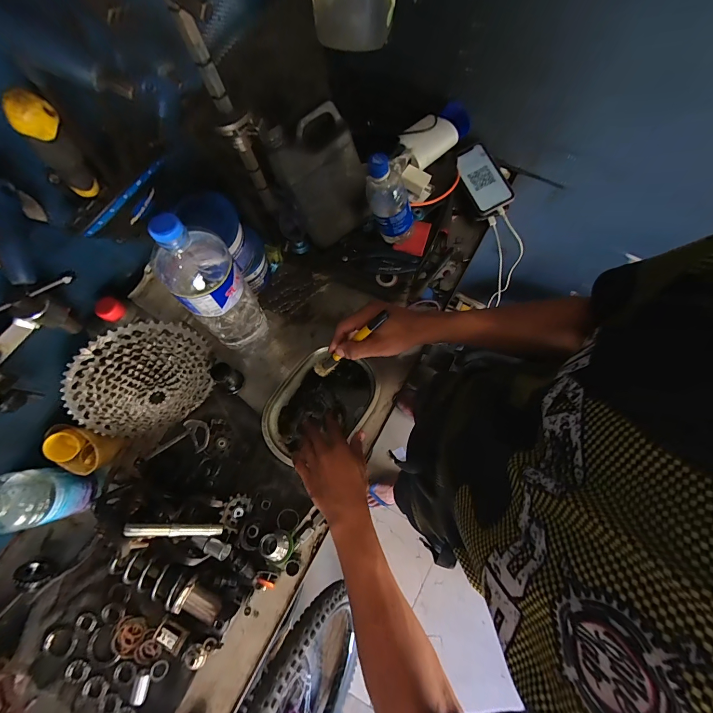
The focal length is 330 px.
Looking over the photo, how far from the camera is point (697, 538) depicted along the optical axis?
0.158 metres

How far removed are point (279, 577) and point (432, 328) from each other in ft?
1.436

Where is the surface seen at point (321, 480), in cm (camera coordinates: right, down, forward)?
(-5.0, 17.6, 47.3)

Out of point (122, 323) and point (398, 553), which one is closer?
point (122, 323)

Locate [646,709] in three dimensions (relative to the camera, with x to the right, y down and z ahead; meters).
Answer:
(0.134, 0.163, 0.154)

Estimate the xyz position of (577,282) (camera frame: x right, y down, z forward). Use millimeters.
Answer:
(597, -200, 903)

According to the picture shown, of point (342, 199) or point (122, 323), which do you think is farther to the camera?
point (342, 199)

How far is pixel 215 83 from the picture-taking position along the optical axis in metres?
0.390

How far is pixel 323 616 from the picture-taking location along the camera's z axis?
2.757 ft

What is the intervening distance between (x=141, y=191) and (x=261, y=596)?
581mm

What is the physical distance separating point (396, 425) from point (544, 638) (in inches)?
47.35

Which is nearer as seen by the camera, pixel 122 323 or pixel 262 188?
pixel 122 323

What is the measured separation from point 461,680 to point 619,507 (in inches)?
55.69

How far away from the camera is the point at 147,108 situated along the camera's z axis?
35.0cm

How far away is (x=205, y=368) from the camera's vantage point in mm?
549

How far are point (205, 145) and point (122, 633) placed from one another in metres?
0.699

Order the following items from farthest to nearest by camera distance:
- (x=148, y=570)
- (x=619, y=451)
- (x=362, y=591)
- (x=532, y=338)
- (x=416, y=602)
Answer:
(x=416, y=602)
(x=148, y=570)
(x=532, y=338)
(x=362, y=591)
(x=619, y=451)

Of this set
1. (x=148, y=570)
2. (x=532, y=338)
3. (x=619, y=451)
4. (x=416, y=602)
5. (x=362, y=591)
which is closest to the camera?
(x=619, y=451)

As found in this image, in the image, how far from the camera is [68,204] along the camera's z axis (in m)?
0.357

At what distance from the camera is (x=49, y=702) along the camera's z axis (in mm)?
462

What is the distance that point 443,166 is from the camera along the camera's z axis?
661 millimetres

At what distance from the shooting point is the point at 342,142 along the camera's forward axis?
1.669ft

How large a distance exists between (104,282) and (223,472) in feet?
1.086
